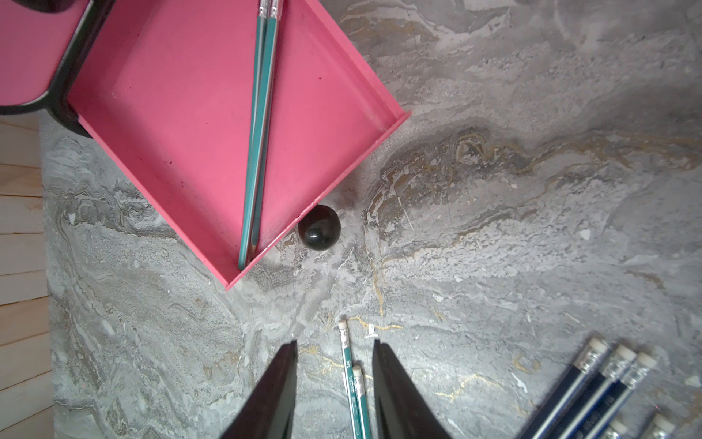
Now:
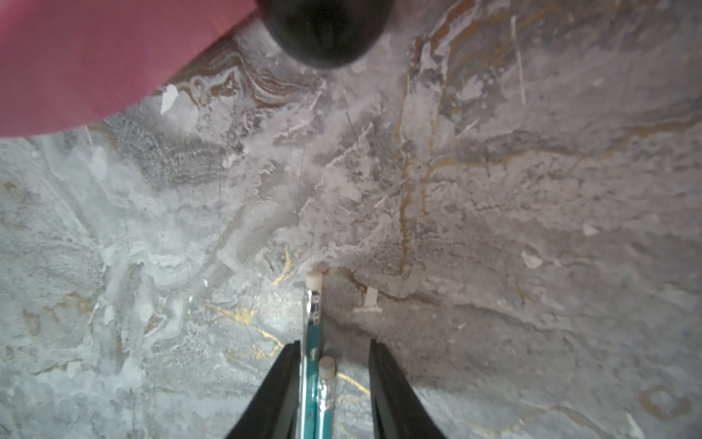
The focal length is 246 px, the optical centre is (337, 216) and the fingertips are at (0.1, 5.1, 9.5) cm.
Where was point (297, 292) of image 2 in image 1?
[336, 332]
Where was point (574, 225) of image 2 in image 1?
[451, 278]
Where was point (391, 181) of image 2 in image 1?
[367, 271]
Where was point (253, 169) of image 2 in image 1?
[307, 275]
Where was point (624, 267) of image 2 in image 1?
[479, 294]
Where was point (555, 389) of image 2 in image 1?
[471, 364]
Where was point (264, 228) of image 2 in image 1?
[316, 302]
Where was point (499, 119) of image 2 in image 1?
[405, 237]
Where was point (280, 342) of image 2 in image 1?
[333, 361]
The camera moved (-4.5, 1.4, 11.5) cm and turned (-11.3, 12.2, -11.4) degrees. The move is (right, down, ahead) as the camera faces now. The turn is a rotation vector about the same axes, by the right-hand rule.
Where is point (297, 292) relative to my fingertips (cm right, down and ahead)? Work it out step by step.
Match in image 1: (336, 332)
Lens distortion: small
Corrected for the turn = (336, 332) rotated by (11.3, -12.2, 11.4) degrees = (267, 272)
Parallax in x = 267 - 297 = -30 px
Pixels from centre = 267 - 337 = -70 px
Depth = (focal length * move right - pixels from centre * move ahead) / parallax = (246 * (-4.5) - (-70) * 11.5) / (-30) = (-1107 - (-805)) / (-30) = -302 / (-30) = 10.1 cm
Right of the camera: about -1.7 cm
Down from the camera: about 2.9 cm
Offset = (right, down, depth) - fingertips = (-1.7, 2.9, 10.1) - (0.1, 5.1, 9.5) = (-1.8, -2.2, 0.6) cm
Between the fingers? no
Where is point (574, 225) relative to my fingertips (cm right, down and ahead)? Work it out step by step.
Match in image 1: (451, 278)
Lens distortion: small
Corrected for the turn = (451, 278) rotated by (11.3, -12.2, 11.4) degrees = (382, 240)
Parallax in x = 382 - 574 = -192 px
Pixels from centre = 382 - 337 = 45 px
Depth = (focal length * move right - pixels from centre * move ahead) / parallax = (246 * (-4.5) - 45 * 11.5) / (-192) = (-1107 - 517.5) / (-192) = -1624.5 / (-192) = 8.5 cm
Right of the camera = (x - centre x) * depth / focal length = (574 - 337) * 8.5 / 246 = 8.2 cm
Down from the camera = (y - centre y) * depth / focal length = (225 - 216) * 8.5 / 246 = 0.3 cm
Offset = (right, down, depth) - fingertips = (8.2, 0.3, 8.5) - (0.1, 5.1, 9.5) = (8.1, -4.8, -1.0) cm
Between the fingers? no
